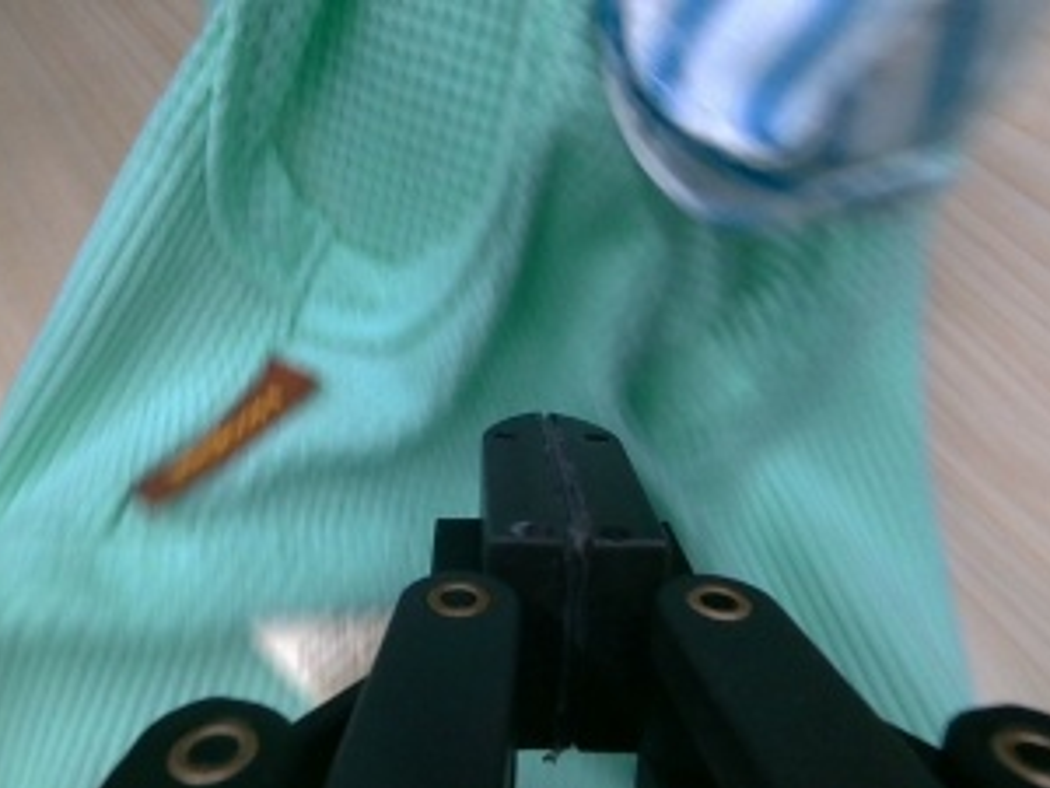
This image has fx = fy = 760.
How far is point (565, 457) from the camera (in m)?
0.086
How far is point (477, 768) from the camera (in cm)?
4.9
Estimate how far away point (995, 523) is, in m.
0.135
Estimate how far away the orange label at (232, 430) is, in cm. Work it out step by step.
Real size ≈ 3.0 cm
Edge pixels: (153, 503), (298, 371)
Size in the image = √((298 - 153)² + (503 - 371)²) = 196 px
Distance from the camera = focal length × real size / size in the image = 760 × 3.0 / 196 = 11.6 cm
